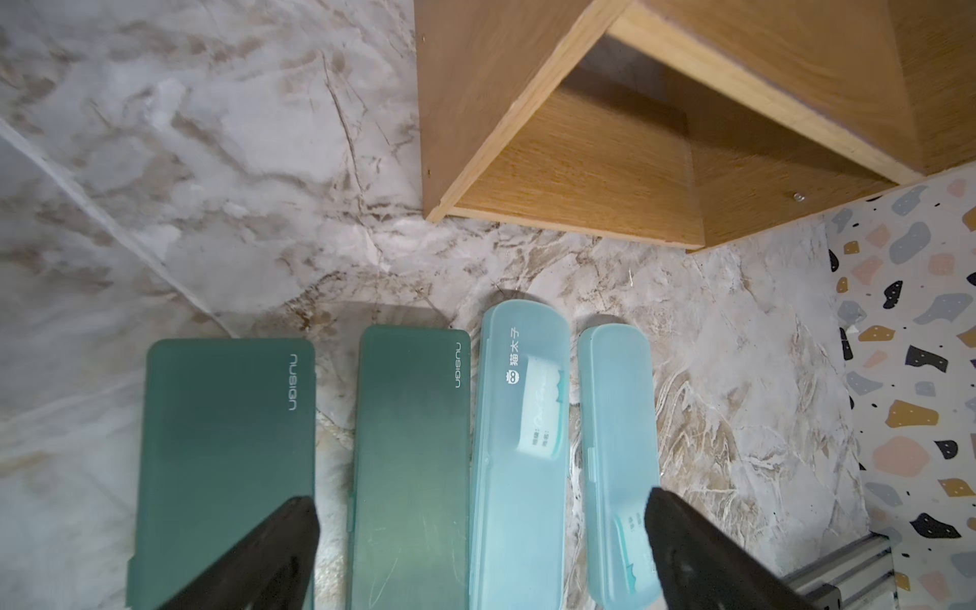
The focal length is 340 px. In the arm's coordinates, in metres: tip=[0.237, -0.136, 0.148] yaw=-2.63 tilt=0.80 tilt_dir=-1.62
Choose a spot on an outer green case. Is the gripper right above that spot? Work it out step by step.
Outer green case: pixel (408, 498)
Where the gripper would land: (386, 446)
Offset right in the picture ≈ 0.014 m
Offset up in the picture ≈ -0.028 m
Picture right, in the arm's axes = (cos(yaw), sin(yaw)) = (cos(-2.63), sin(-2.63)) = (-0.872, -0.490)
Picture up, in the arm's axes = (-sin(yaw), cos(yaw)) = (0.490, -0.872)
Move = offset right × picture right + offset up × picture up = 0.014 × (-0.872, -0.490) + (-0.028) × (0.490, -0.872) = (-0.026, 0.018) m
Target = tip + move = (0.237, -0.136) + (-0.026, 0.018) = (0.211, -0.118) m
Length of the move = √((-0.026)² + 0.018²) = 0.032 m
Lined up (within 0.02 m)? 0.032 ≥ 0.02, so no
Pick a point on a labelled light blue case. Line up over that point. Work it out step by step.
Labelled light blue case: pixel (621, 466)
Where the gripper would land: (386, 446)
Offset right in the picture ≈ 0.195 m
Offset up in the picture ≈ -0.031 m
Picture right, in the arm's axes = (cos(yaw), sin(yaw)) = (cos(-2.63), sin(-2.63)) = (-0.872, -0.490)
Picture up, in the arm's axes = (-sin(yaw), cos(yaw)) = (0.490, -0.872)
Move = offset right × picture right + offset up × picture up = 0.195 × (-0.872, -0.490) + (-0.031) × (0.490, -0.872) = (-0.185, -0.069) m
Target = tip + move = (0.237, -0.136) + (-0.185, -0.069) = (0.052, -0.205) m
Length of the move = √((-0.185)² + (-0.069)²) = 0.197 m
Lined up before moving (within 0.02 m)? 0.197 ≥ 0.02, so no
